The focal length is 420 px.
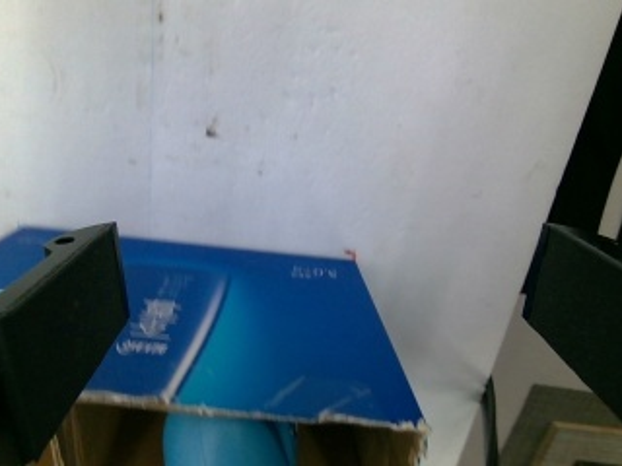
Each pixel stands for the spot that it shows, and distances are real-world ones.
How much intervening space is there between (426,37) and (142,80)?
7.28 inches

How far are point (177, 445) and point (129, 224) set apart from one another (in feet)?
0.580

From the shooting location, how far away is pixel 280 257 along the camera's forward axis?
1.007 ft

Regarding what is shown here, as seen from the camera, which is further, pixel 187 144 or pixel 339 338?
pixel 187 144

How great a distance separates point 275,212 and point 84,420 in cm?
17.2

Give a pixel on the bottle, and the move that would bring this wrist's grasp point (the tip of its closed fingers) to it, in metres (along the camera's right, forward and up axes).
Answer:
(216, 447), offset (-0.041, 0.051, -0.082)

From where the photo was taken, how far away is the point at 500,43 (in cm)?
28.2

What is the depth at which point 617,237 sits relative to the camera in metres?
0.364

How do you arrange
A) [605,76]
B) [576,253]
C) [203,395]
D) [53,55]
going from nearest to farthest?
[576,253] < [203,395] < [53,55] < [605,76]

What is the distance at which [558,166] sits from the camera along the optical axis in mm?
317

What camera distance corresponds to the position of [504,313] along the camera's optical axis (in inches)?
14.08

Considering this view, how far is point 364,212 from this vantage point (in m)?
0.313

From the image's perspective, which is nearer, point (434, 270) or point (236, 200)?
point (236, 200)

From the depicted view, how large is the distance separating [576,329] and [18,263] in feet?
0.890

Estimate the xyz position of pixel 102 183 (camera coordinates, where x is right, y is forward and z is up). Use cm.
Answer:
(-14.5, 28.4, 3.4)

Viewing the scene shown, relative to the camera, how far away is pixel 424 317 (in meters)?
0.351

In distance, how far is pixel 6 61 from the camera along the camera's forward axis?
0.252 m

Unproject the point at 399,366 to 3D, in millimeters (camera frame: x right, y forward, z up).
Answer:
(42, 204, -64)
